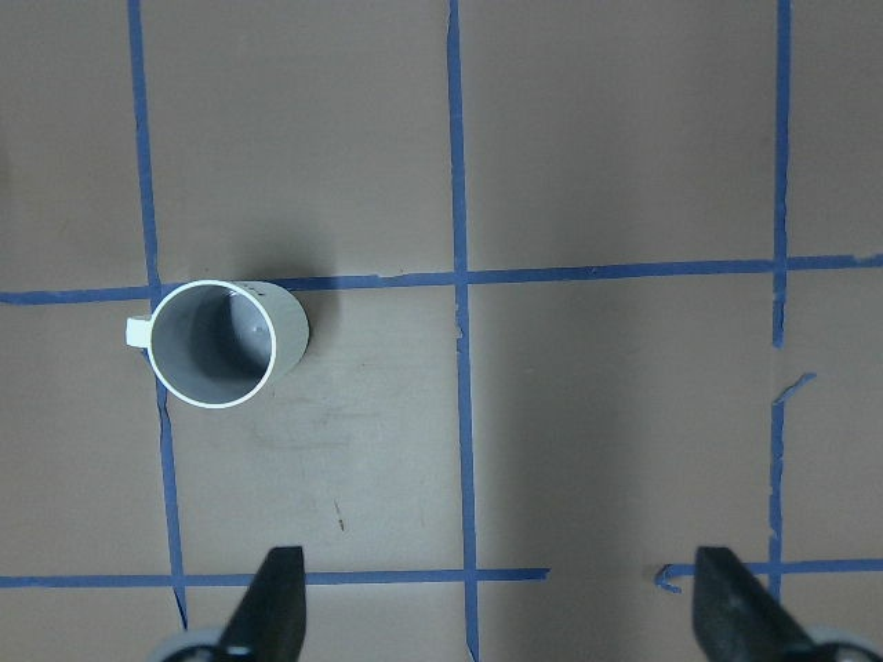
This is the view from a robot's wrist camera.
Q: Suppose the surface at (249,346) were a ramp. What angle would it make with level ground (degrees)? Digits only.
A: 2
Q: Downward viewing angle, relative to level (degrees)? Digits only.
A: 84
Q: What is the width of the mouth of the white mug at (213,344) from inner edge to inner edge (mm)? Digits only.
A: 80
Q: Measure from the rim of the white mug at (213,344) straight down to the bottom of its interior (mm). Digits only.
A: 93
